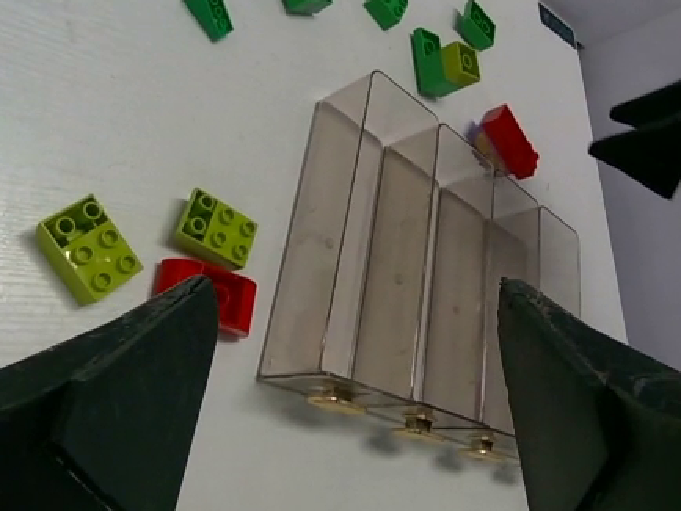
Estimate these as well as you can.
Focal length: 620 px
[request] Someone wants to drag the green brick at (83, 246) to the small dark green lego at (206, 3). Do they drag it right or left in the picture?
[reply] Right
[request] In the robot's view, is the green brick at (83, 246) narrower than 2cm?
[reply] No
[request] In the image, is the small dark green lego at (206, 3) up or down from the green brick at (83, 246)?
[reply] Up
